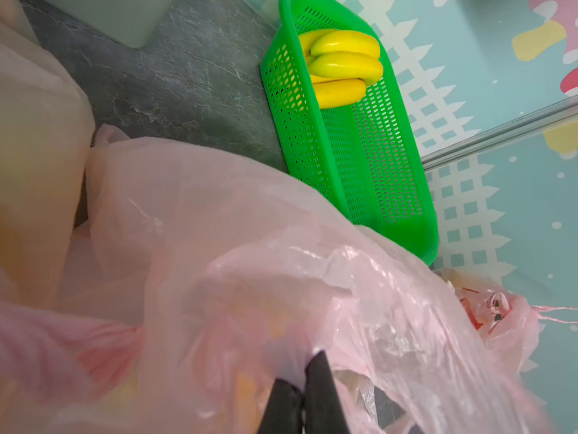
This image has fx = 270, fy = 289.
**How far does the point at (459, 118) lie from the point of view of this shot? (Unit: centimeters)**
64.9 centimeters

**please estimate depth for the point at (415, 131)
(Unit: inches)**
27.6 inches

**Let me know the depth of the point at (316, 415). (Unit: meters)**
0.065 meters

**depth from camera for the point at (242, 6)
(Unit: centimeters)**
39.2 centimeters

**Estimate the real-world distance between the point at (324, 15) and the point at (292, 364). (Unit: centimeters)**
42.6 centimeters

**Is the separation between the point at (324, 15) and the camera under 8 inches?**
No

